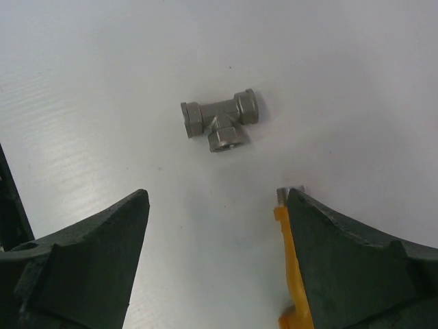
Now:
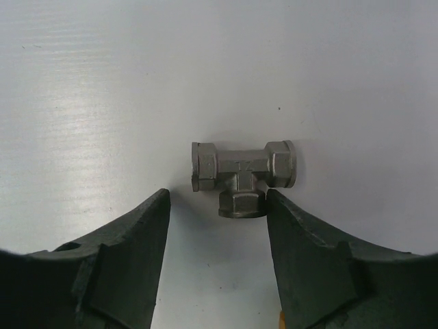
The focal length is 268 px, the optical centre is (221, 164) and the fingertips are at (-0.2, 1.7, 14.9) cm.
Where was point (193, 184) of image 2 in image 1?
[187, 131]
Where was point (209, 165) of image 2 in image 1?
[195, 112]
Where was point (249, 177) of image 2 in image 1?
[225, 116]
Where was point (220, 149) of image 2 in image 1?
[201, 104]
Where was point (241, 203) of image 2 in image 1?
[223, 135]
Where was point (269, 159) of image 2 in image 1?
[237, 102]
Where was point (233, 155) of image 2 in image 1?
[210, 105]
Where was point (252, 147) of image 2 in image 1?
[224, 99]
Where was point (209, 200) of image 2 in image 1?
[201, 144]
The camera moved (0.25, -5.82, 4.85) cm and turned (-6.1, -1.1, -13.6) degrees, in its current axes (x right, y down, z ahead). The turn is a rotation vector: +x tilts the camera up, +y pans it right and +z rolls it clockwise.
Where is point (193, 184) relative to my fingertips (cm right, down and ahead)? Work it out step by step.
Same point in image 1: (187, 131)
Lens distortion: small
With the camera's turn undone = (187, 131) rotated by (6.1, 1.1, 13.6) degrees = (204, 95)
Disparity in y = 95 - 184 = -89 px
Pixels from centre = 95 - 164 = -69 px
Depth = (focal length × move down - pixels from centre × move ahead) / disparity = (268 × (-5.82) - (-69) × 4.85) / (-89) = (-1559.76 - (-334.65)) / (-89) = -1225.11 / (-89) = 13.8 cm
Right of the camera = (x - centre x) × depth / focal length = (193 - 221) × 13.8 / 268 = -1.4 cm
Down from the camera = (y - centre y) × depth / focal length = (184 - 164) × 13.8 / 268 = 1.0 cm
From the fingertips = (right, down, depth) - fingertips = (-1.4, 1.0, 13.8) - (-0.2, 1.7, 14.9) = (-1.2, -0.7, -1.1) cm
Between the fingers? maybe
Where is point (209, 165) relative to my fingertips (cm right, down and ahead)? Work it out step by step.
Same point in image 1: (195, 112)
Lens distortion: small
With the camera's turn undone = (195, 112) rotated by (6.1, 1.1, 13.6) degrees = (216, 78)
Disparity in y = 78 - 165 = -87 px
Pixels from centre = 78 - 164 = -86 px
Depth = (focal length × move down - pixels from centre × move ahead) / disparity = (268 × (-5.82) - (-86) × 4.85) / (-87) = (-1559.76 - (-417.1)) / (-87) = -1142.66 / (-87) = 13.1 cm
Right of the camera = (x - centre x) × depth / focal length = (209 - 221) × 13.1 / 268 = -0.6 cm
Down from the camera = (y - centre y) × depth / focal length = (165 - 164) × 13.1 / 268 = 0.0 cm
From the fingertips = (right, down, depth) - fingertips = (-0.6, 0.0, 13.1) - (-0.2, 1.7, 14.9) = (-0.4, -1.7, -1.8) cm
Between the fingers? no
